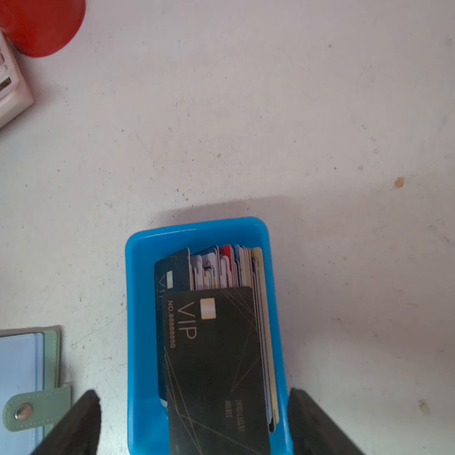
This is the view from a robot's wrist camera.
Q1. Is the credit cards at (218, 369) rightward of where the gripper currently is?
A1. Yes.

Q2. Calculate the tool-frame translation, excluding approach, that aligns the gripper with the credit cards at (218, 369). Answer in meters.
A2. It's 0.018 m right and 0.041 m down.

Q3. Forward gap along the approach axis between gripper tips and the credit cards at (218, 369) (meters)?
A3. About 0.049 m along the axis.

